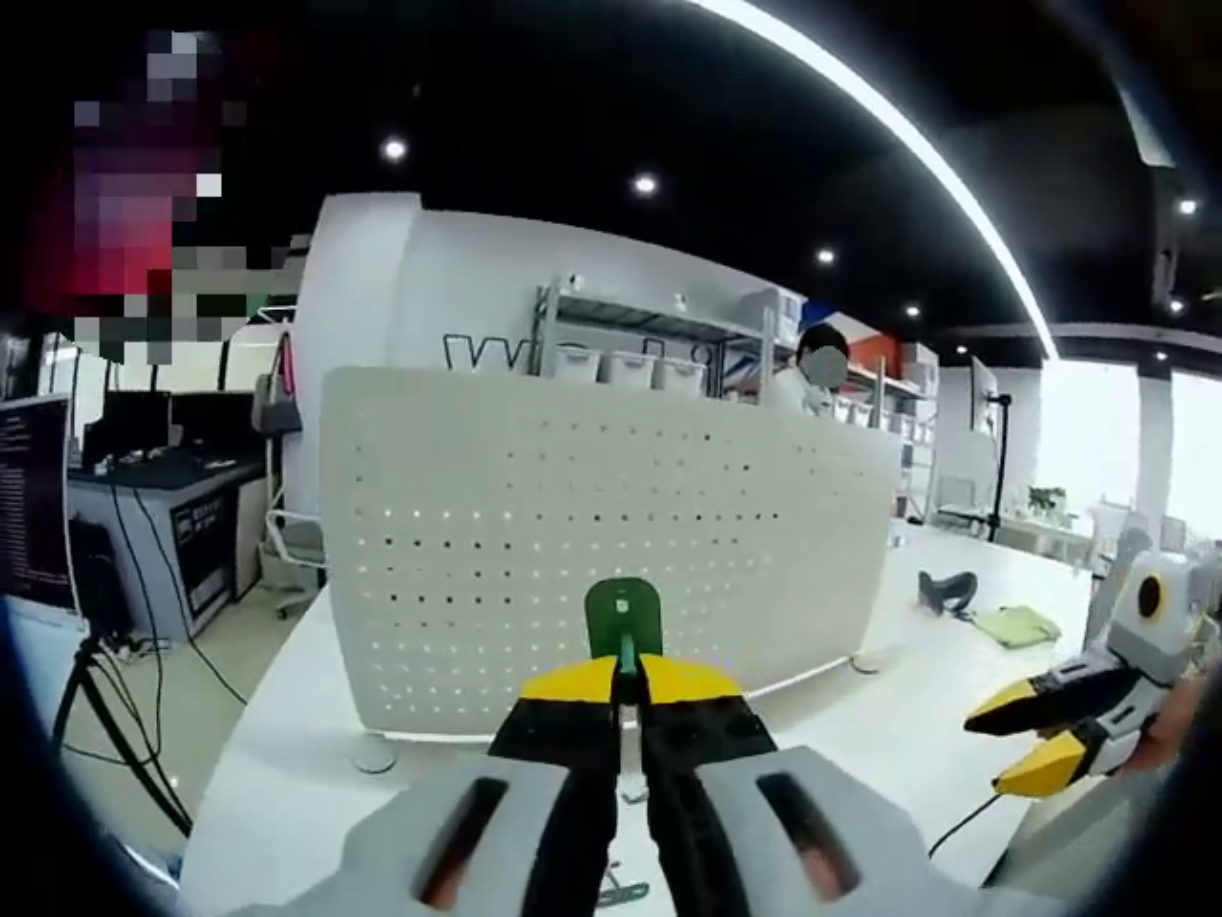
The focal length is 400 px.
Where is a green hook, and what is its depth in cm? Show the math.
Pixel: (623, 616)
Endpoints: (588, 628), (659, 623)
Size in the image = sqrt((659 - 588)**2 + (628 - 623)**2) = 71 px
Actual size ~ 2.2 cm
Depth = focal length * actual size / size in the image = 400 * 2.2 / 71 = 12.4 cm
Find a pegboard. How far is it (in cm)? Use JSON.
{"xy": [573, 554], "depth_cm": 35.1}
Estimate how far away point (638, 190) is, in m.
2.482
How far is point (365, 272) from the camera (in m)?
1.931
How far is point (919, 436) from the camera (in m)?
3.664
